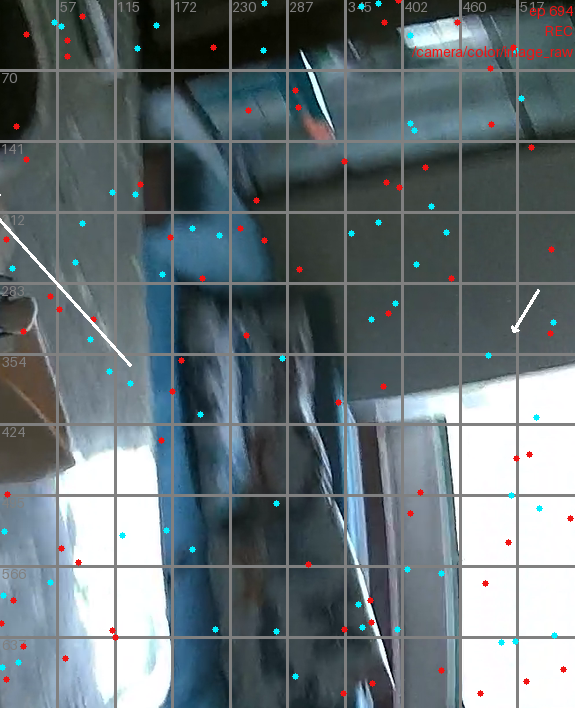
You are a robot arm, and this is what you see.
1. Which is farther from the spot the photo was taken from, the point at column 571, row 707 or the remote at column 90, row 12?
the point at column 571, row 707
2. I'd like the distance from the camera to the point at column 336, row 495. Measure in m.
2.12m
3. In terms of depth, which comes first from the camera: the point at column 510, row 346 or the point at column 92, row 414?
the point at column 92, row 414
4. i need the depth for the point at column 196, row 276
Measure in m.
1.90m
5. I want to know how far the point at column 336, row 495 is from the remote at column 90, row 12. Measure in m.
1.72m
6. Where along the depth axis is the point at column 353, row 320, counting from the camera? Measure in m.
2.33m
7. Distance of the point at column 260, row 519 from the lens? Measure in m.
2.00m
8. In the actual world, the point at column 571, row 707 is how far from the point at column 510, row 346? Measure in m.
1.85m
